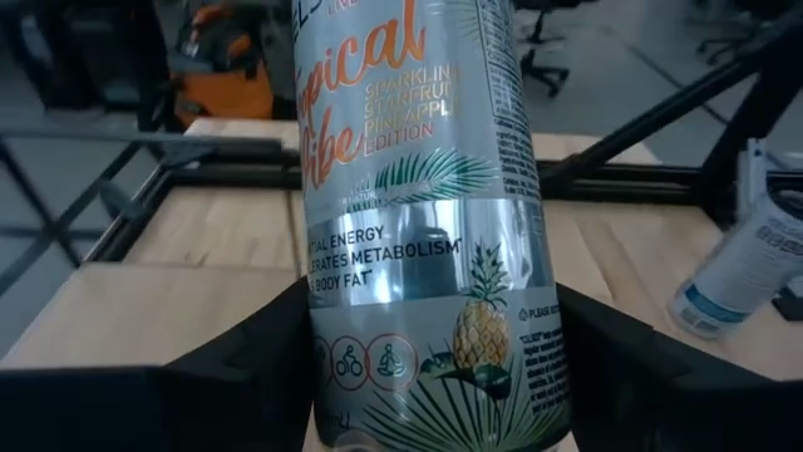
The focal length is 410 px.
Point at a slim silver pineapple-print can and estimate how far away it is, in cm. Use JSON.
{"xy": [436, 313], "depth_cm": 7.0}
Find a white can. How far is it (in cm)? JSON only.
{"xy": [754, 261], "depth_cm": 32.8}
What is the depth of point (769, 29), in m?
0.425
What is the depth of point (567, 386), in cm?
7.9
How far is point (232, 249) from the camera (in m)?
0.449
